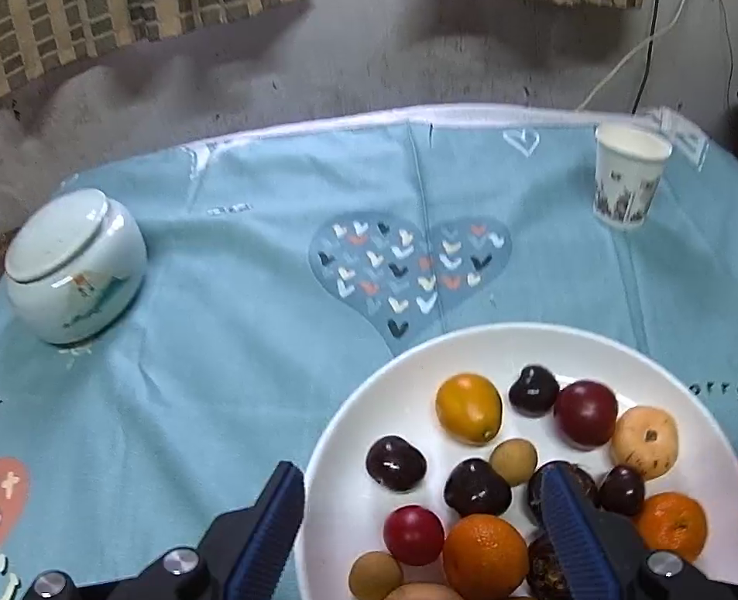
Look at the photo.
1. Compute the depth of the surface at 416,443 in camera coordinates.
266 mm
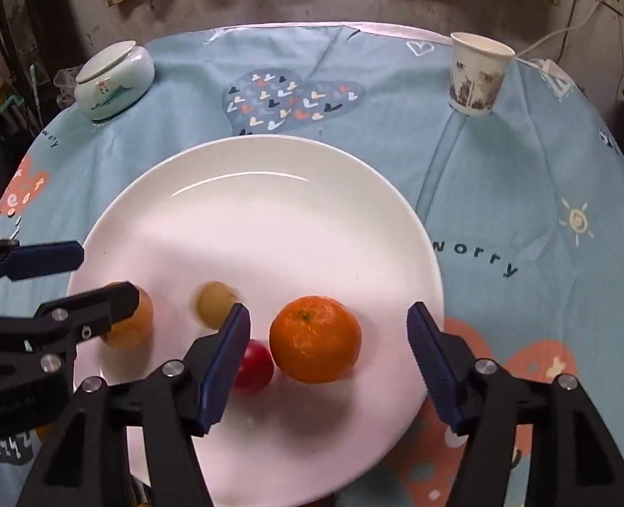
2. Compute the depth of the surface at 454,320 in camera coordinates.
174 mm
